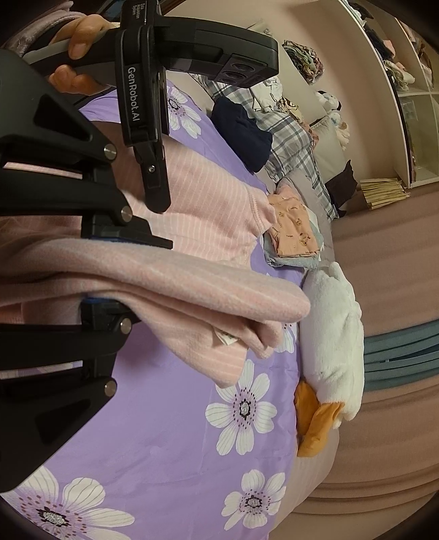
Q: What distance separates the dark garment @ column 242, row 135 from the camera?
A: 65 centimeters
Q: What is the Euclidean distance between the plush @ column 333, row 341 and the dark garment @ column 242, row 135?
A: 75 centimeters
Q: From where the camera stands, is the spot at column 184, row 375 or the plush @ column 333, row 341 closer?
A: The spot at column 184, row 375
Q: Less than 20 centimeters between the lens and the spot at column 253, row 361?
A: No
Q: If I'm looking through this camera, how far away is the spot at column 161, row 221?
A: 15 centimeters
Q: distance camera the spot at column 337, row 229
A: 151 centimeters
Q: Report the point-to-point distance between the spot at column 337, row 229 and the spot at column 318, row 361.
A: 140 centimeters
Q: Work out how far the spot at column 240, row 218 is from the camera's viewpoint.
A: 18 centimeters
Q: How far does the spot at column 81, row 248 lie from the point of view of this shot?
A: 6 centimeters
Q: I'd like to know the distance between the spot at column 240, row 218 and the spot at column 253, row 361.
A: 39 centimeters
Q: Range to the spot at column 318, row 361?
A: 48 centimeters
